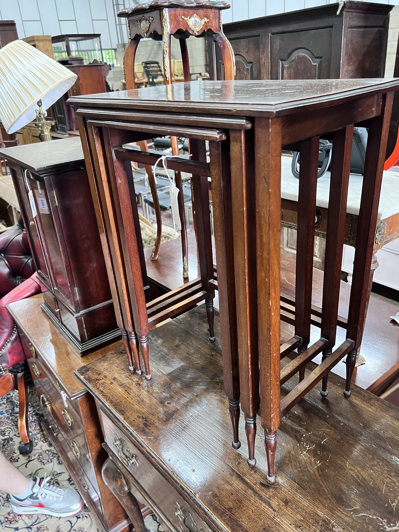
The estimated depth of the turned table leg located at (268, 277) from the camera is 791 mm.
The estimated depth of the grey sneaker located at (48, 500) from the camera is 1569 mm.
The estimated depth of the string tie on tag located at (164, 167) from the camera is 928 mm.
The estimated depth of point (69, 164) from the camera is 1235 mm.
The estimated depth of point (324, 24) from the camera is 2174 mm.
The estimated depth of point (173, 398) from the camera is 1133 mm.
